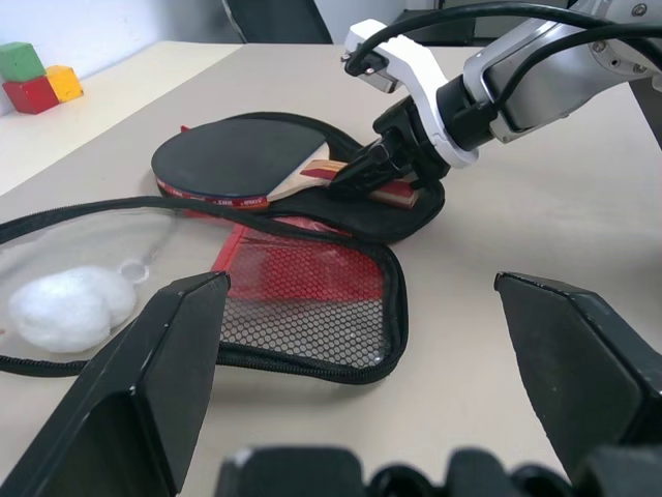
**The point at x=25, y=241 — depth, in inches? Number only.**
13.9

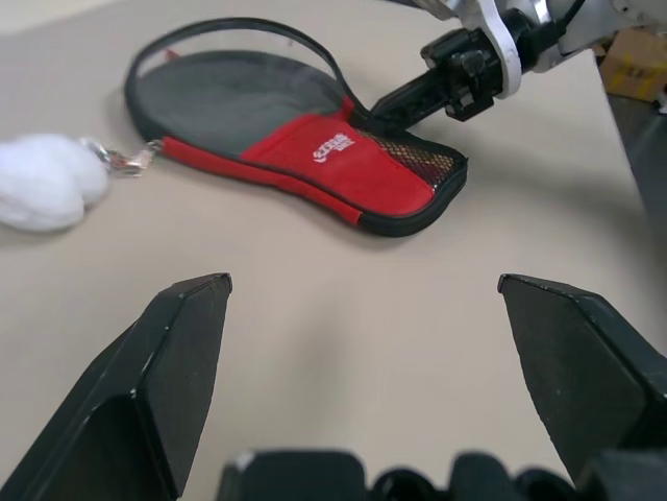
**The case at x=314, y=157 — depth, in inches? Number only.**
11.2

